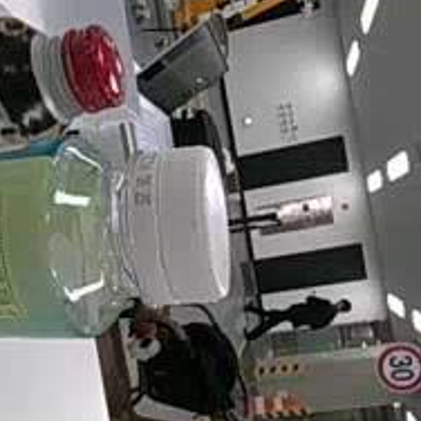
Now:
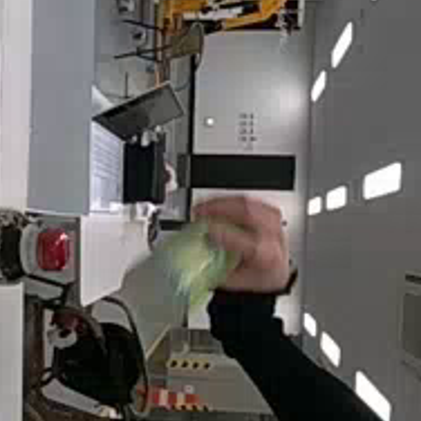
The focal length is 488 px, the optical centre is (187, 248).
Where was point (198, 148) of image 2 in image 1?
[241, 150]
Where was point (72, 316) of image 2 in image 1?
[150, 323]
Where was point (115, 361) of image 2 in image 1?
[206, 363]
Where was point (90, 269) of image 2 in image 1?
hidden
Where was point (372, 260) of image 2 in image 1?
out of view
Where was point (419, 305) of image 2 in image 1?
out of view
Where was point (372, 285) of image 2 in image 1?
out of view
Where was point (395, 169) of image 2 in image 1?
out of view
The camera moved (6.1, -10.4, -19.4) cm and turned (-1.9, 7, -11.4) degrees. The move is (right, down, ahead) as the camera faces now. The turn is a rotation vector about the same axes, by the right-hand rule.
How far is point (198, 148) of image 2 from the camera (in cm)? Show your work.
In image 1: (241, 150)
Lens distortion: small
Without the rotation = (241, 150) rotated by (1.9, -7, 11.4) degrees = (202, 141)
Disparity in y = 141 - 148 = -7 px, too small to triangulate
Estimated depth ≈ 674.5 cm
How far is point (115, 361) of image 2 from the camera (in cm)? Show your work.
In image 1: (206, 363)
Lens distortion: small
Without the rotation = (206, 363) rotated by (1.9, -7, 11.4) degrees = (125, 342)
Disparity in y = 342 - 361 = -19 px
Pixels from centre = 342 - 248 = 94 px
Depth = (focal length × move down - pixels from centre × move ahead) / disparity = (488 × (-10.4) - 94 × (-19.4)) / (-19) = (-5075.2 - (-1823.6)) / (-19) = -3251.6 / (-19) = 171.1 cm
